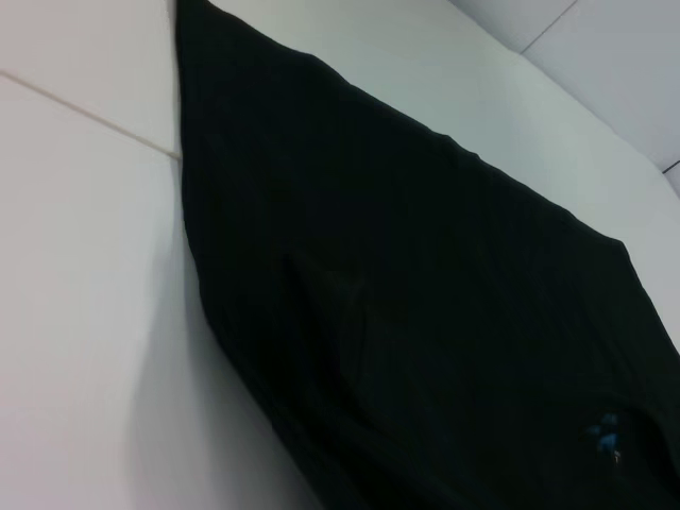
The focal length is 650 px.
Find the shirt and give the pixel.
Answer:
(424, 319)

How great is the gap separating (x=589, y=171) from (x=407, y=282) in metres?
0.52

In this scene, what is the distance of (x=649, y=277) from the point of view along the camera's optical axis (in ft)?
2.32

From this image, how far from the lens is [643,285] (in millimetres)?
669

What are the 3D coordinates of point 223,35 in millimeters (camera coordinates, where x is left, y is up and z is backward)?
(67, 138, -401)

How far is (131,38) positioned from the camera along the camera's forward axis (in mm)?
349

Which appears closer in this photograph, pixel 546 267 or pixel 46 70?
pixel 46 70

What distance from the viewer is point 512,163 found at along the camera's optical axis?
2.086 ft

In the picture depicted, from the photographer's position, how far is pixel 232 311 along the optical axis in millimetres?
268

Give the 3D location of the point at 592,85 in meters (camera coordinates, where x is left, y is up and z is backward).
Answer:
(-0.391, 0.263, -0.986)

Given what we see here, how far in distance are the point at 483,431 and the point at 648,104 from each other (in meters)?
0.86

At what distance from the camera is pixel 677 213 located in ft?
3.29

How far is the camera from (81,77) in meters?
0.30

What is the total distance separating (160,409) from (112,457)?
0.084 ft

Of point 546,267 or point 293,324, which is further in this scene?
point 546,267

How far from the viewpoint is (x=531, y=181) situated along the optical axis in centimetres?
64.2

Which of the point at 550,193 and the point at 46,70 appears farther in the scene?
the point at 550,193

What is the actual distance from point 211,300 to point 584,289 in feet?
1.24
